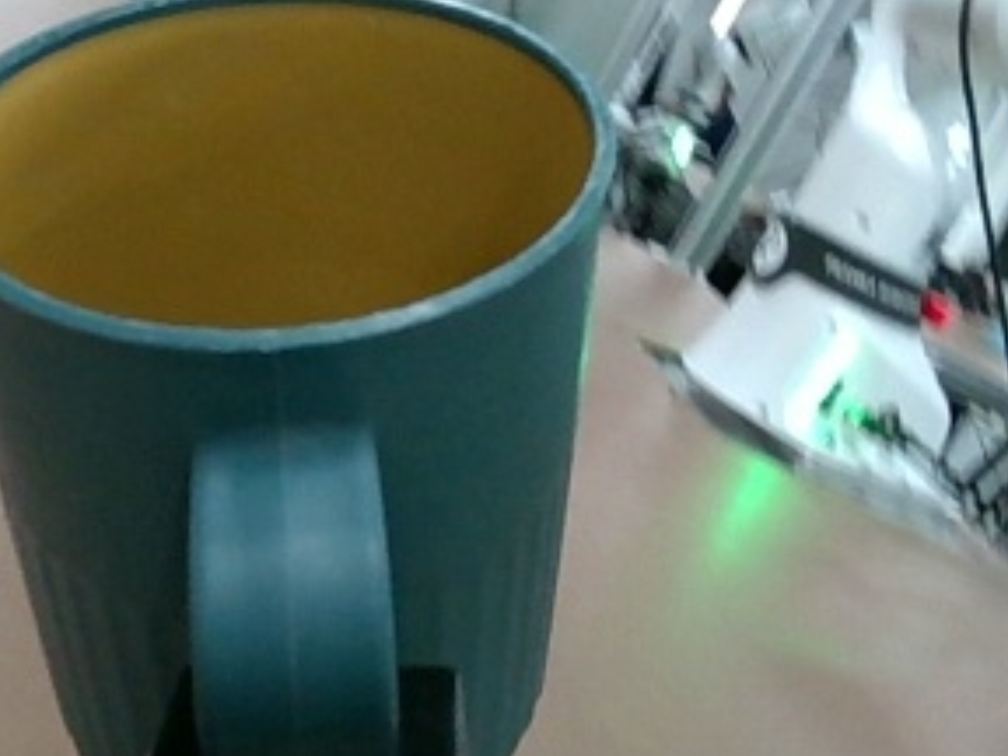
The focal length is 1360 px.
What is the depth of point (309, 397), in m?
0.125
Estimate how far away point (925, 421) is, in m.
0.982
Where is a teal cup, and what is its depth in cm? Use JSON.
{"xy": [267, 236], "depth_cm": 19.6}
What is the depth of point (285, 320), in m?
0.204
